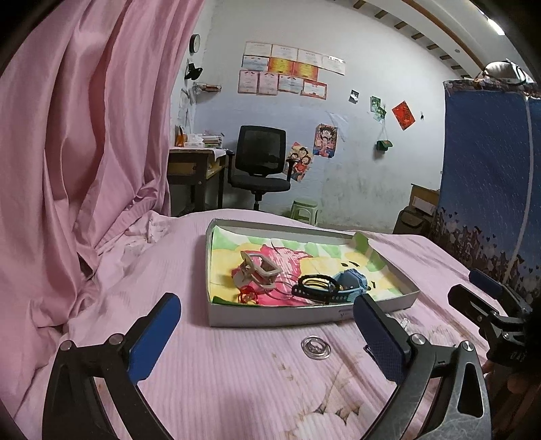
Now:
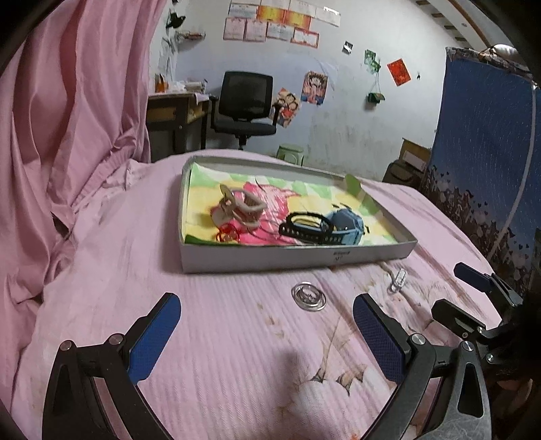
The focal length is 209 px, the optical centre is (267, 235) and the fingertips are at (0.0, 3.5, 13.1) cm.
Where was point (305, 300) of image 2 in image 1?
[312, 350]
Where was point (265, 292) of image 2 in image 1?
[279, 344]
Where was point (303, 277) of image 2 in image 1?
[312, 331]
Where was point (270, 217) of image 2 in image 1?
[284, 278]
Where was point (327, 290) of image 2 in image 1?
[332, 342]
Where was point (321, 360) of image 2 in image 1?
[323, 397]
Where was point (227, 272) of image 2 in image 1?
[246, 327]
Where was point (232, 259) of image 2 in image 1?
[251, 317]
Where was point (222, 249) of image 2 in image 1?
[243, 309]
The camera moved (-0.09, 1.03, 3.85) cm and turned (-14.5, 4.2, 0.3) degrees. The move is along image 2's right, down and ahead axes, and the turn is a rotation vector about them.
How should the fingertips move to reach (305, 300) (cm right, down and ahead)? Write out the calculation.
Same point in image 1: (312, 350)
Lens distortion: too large to triangulate
Depth by eye: about 17.7 cm
Right of the camera: about 3.4 cm
Down from the camera: about 5.7 cm
Offset = (right, down, depth) - fingertips = (3.4, 5.7, 17.7) - (0.0, 3.5, 13.1) = (3.4, 2.2, 4.6) cm
Between the fingers? no
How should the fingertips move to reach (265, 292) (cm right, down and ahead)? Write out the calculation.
Same point in image 1: (279, 344)
Lens distortion: too large to triangulate
Depth by eye: about 17.7 cm
Right of the camera = (x - centre x) * depth / focal length = (265 - 267) * 17.7 / 209 = -0.2 cm
Down from the camera = (y - centre y) * depth / focal length = (292 - 235) * 17.7 / 209 = 4.8 cm
Offset = (right, down, depth) - fingertips = (-0.2, 4.8, 17.7) - (0.0, 3.5, 13.1) = (-0.2, 1.3, 4.6) cm
Between the fingers? no
